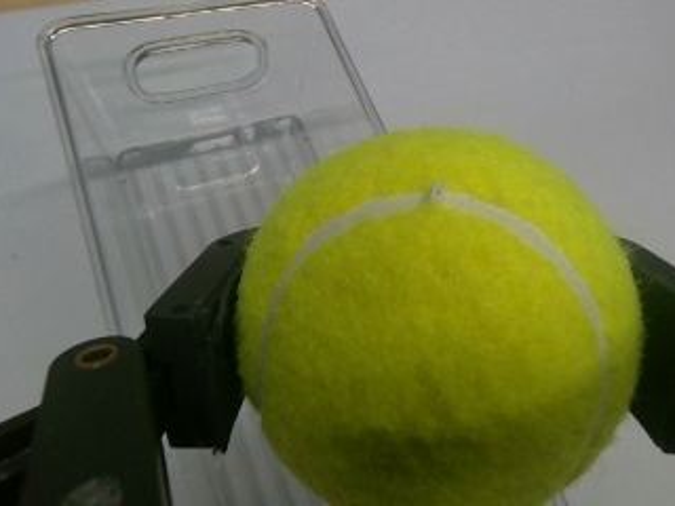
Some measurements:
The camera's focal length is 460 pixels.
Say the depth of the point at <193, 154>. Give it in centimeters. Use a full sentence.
The point at <193, 154> sits 23.5 centimeters from the camera.

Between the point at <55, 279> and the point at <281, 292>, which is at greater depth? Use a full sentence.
Of the pair the point at <55, 279> and the point at <281, 292>, the one farther out is the point at <55, 279>.

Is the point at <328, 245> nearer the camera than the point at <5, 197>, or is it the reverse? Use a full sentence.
Checking the point at <328, 245> against the point at <5, 197>, the one with less depth is the point at <328, 245>.

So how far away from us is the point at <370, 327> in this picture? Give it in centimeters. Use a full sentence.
Measured from the camera, the point at <370, 327> is 6.1 centimeters away.

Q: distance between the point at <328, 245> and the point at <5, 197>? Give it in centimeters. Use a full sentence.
Measured point to point, the point at <328, 245> and the point at <5, 197> are 21.6 centimeters apart.

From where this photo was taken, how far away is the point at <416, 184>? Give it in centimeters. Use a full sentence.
Looking through the camera, the point at <416, 184> is about 6.4 centimeters away.

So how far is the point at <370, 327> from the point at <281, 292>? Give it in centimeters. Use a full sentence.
The 3D distance between the point at <370, 327> and the point at <281, 292> comes to 1.4 centimeters.

